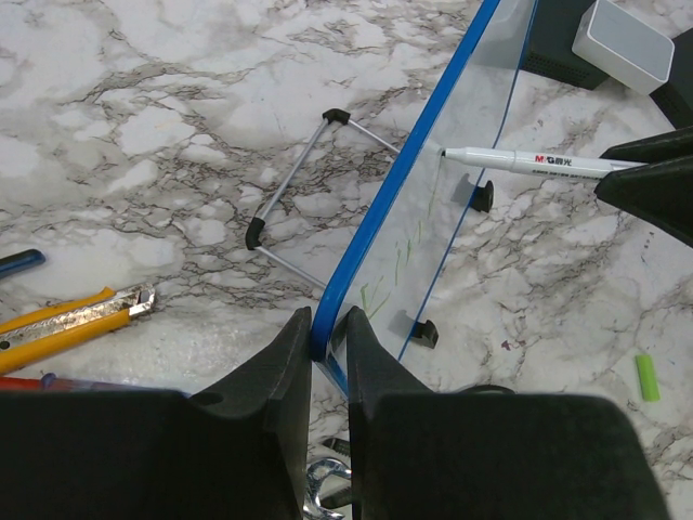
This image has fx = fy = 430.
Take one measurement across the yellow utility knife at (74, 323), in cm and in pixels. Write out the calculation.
Physical size: about 2.9 cm
Edges: (66, 303), (81, 341)
Size in the image = sqrt((81 - 66)^2 + (341 - 303)^2) = 41 px
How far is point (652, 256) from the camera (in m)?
0.44
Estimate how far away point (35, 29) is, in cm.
34.0
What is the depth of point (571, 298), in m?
0.40
